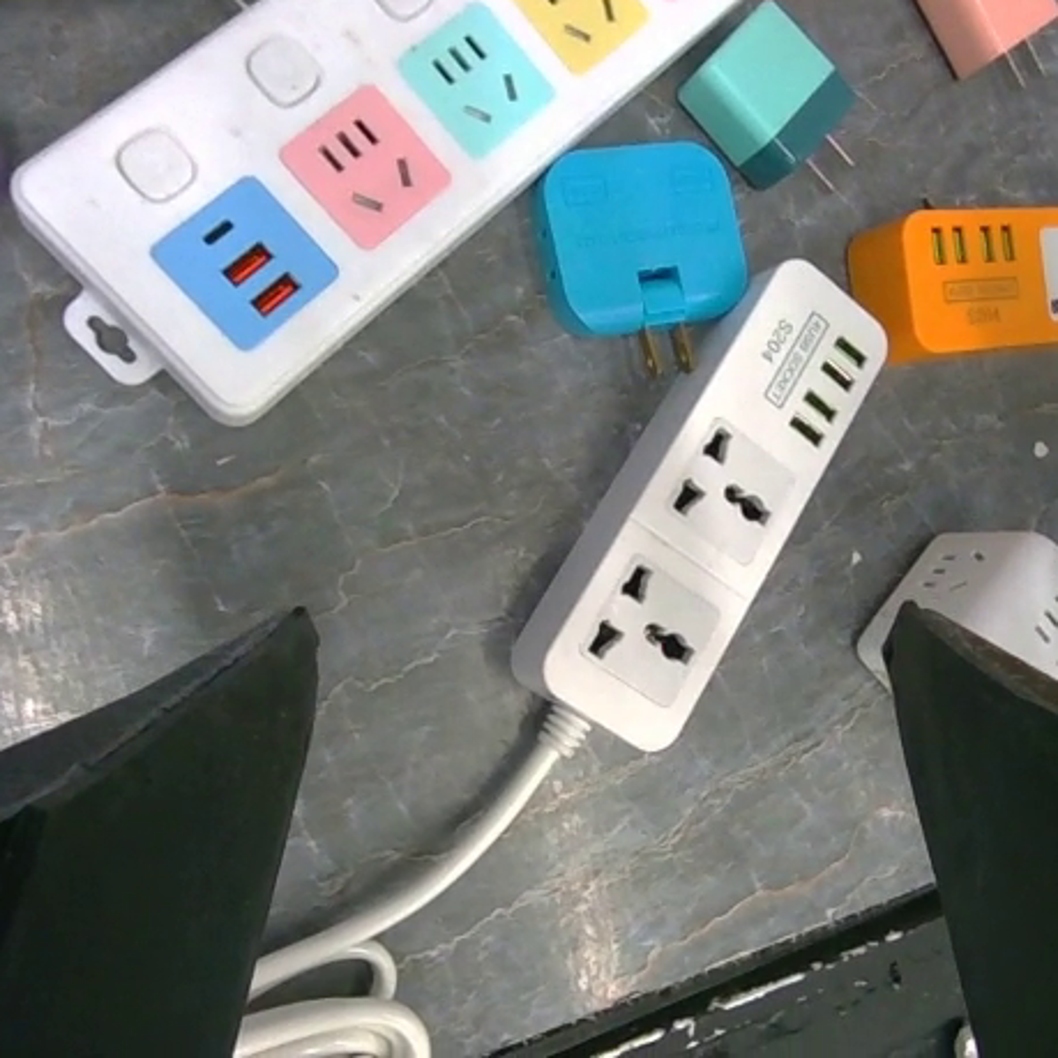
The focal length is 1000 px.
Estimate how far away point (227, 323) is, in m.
0.251
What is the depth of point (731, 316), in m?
0.320
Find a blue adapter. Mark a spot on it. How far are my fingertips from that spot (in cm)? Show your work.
Where the fingertips would meet: pixel (604, 632), depth ≈ 14.9 cm
Blue adapter: pixel (632, 203), depth ≈ 31.1 cm
Ahead = object depth - fingertip depth = 31.1 - 14.9 = 16.2 cm
Right of the fingertips ≈ 0.7 cm
Down from the fingertips ≈ -11.3 cm
Straight-line distance = √(ahead² + right² + down²) = √(16.2² + 0.7² + (-11.3)²) = 19.8 cm
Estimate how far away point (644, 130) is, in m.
0.331
